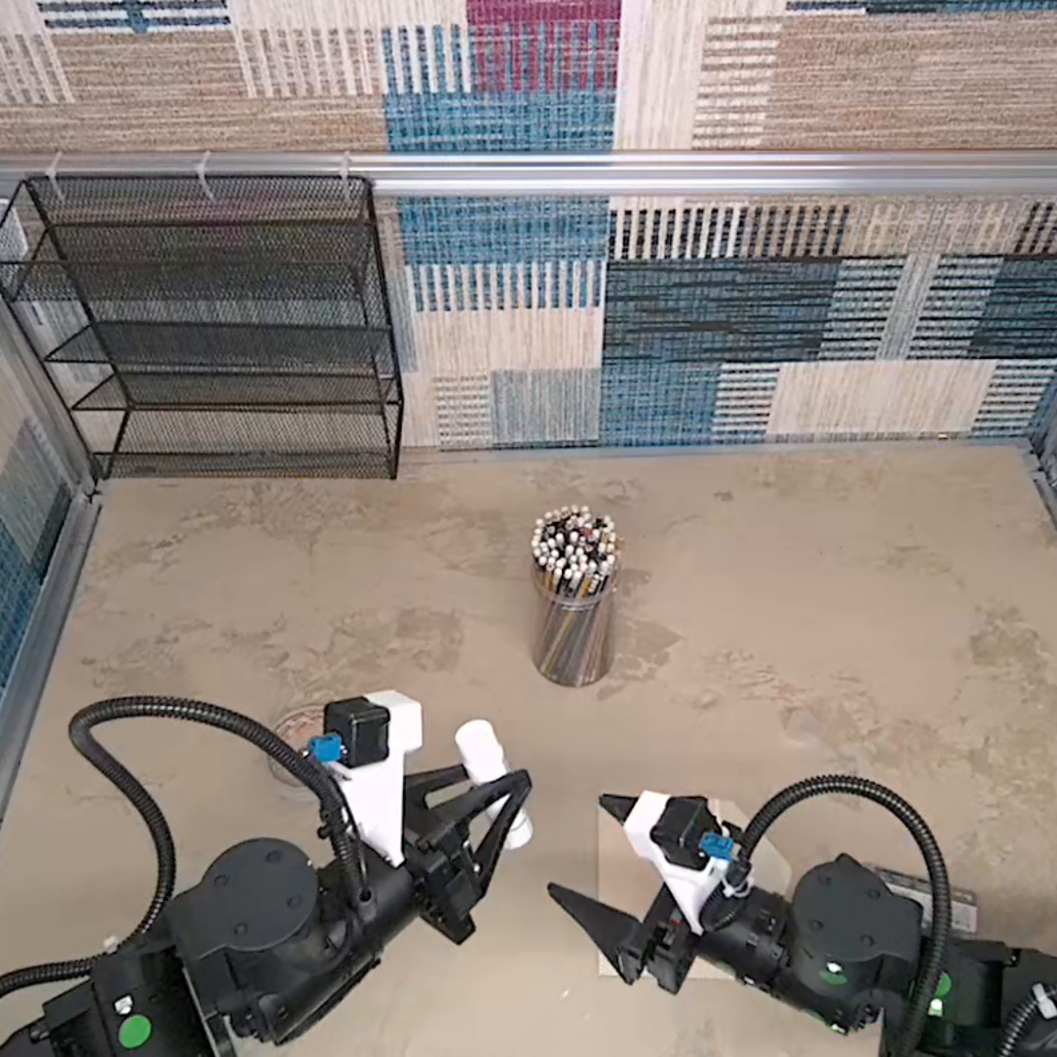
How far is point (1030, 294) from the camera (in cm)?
109.9
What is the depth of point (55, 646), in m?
1.07
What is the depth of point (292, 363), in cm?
115.6
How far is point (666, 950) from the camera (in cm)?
61.9
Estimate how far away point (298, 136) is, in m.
0.94
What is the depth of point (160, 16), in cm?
85.5
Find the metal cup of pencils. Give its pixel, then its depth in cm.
(573, 549), 89.0 cm
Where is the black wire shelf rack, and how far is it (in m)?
(179, 327), 1.111 m
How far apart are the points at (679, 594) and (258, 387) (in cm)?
54.6
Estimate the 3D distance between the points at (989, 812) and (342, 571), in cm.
70.1
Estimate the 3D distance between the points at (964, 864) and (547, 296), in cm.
69.5
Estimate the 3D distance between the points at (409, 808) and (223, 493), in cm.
70.5
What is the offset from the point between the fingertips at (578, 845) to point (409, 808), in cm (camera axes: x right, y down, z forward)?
-10.5, -5.3, -10.6
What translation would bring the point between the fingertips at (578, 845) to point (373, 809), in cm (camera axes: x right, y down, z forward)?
-12.1, -6.2, -14.4
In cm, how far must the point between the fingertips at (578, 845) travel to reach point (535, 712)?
33.2
